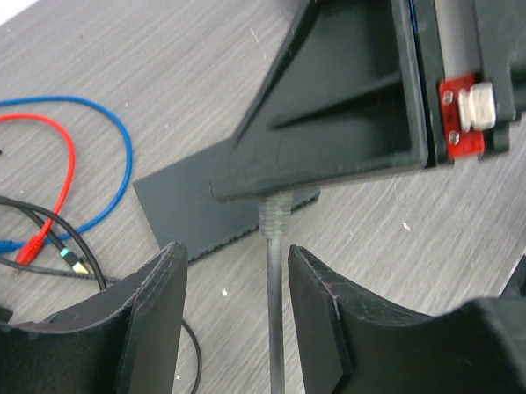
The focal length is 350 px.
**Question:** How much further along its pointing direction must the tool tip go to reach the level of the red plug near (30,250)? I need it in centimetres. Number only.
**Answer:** 10.4

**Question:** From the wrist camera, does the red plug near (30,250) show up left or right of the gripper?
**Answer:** left

